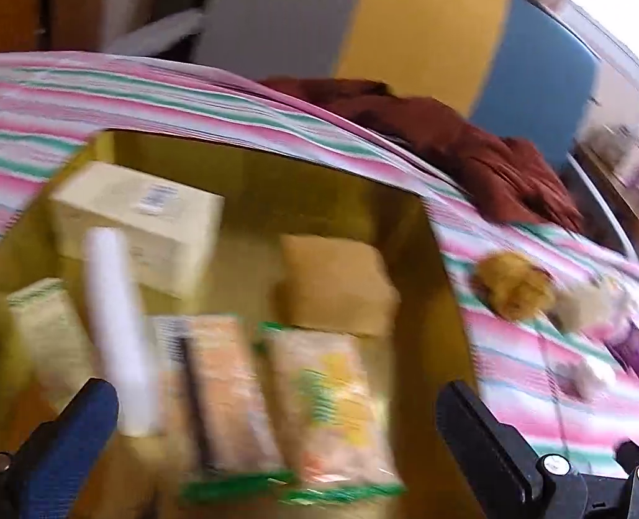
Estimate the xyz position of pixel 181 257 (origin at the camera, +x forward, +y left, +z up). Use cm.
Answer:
(20.8, 7.9, 0.1)

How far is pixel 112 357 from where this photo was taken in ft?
0.46

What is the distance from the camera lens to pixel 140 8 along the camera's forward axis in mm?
1047

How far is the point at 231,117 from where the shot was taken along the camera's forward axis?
42.2 centimetres

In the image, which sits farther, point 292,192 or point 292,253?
point 292,192

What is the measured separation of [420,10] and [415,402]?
3.119 ft

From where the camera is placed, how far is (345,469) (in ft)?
0.54

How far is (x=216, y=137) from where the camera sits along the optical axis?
0.38 metres

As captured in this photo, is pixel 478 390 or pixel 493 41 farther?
pixel 493 41

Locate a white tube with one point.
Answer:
[119, 325]

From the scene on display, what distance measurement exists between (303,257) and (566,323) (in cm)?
30.1

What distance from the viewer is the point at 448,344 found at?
0.23 metres

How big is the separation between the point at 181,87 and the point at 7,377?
0.42 metres

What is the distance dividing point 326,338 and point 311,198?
136 mm

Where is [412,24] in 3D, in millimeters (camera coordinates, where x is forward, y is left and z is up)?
(825, -254, 599)

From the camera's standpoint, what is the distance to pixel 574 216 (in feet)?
1.68

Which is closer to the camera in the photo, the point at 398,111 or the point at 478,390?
the point at 478,390

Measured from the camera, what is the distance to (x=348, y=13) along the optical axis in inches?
32.40
